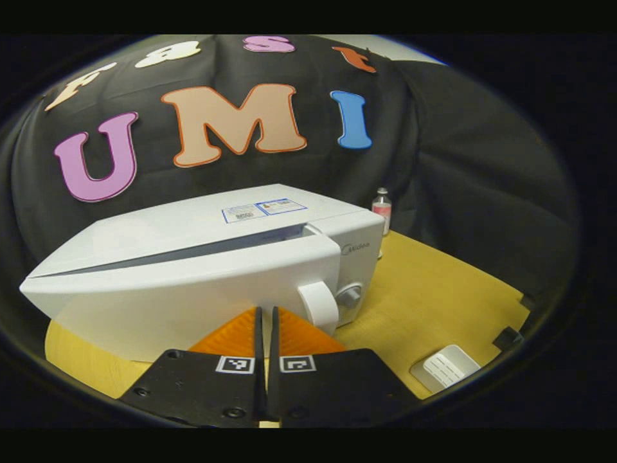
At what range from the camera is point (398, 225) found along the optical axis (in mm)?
734

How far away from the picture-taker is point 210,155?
46.3 cm

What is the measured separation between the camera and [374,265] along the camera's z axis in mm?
231

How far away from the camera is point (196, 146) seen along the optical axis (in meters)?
0.435

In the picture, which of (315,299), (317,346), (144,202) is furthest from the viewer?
(144,202)

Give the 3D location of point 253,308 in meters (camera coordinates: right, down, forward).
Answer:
(-0.039, 0.066, 0.139)

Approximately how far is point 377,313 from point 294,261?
0.274m

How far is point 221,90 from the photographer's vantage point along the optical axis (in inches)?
15.52

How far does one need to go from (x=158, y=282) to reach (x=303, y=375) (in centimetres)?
11.2

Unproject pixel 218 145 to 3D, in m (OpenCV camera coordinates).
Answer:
(-0.226, -0.263, 0.462)

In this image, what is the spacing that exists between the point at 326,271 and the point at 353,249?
0.051 metres

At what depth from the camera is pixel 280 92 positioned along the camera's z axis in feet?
1.495

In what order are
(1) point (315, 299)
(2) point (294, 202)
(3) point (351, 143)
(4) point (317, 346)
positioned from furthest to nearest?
(3) point (351, 143), (2) point (294, 202), (1) point (315, 299), (4) point (317, 346)

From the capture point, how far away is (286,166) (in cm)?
56.1

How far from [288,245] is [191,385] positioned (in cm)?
12.1

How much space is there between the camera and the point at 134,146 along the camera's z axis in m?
0.342

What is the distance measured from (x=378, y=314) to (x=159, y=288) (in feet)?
1.114

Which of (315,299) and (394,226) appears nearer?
(315,299)

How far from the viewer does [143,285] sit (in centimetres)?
10.2

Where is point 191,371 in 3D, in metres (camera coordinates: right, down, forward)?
(-0.044, 0.066, 0.055)

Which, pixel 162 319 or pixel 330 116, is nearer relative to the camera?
pixel 162 319

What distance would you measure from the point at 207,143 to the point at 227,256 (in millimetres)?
463
